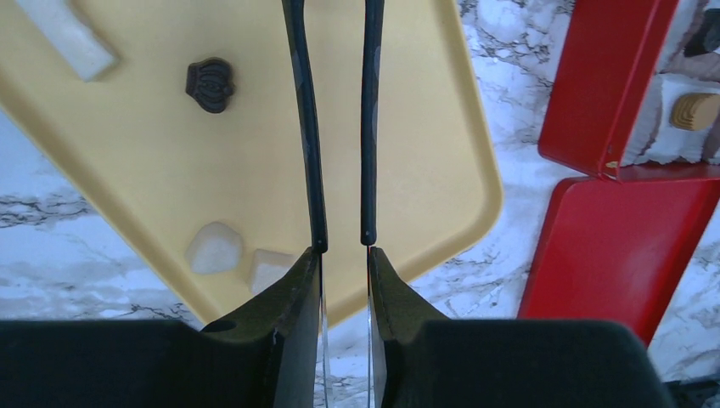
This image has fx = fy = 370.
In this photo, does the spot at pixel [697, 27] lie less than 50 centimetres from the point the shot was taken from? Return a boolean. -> True
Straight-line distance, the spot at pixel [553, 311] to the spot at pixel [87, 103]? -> Roughly 39.7 centimetres.
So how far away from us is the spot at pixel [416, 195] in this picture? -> Roughly 25.7 centimetres.
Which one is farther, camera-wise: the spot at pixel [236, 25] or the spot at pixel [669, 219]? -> The spot at pixel [669, 219].
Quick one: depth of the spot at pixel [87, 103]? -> Roughly 17.8 centimetres.
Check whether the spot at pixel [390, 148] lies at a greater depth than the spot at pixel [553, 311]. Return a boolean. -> False
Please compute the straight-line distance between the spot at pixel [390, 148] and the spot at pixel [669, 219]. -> Roughly 31.2 centimetres.
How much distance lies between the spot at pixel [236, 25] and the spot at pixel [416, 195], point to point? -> Roughly 14.9 centimetres.
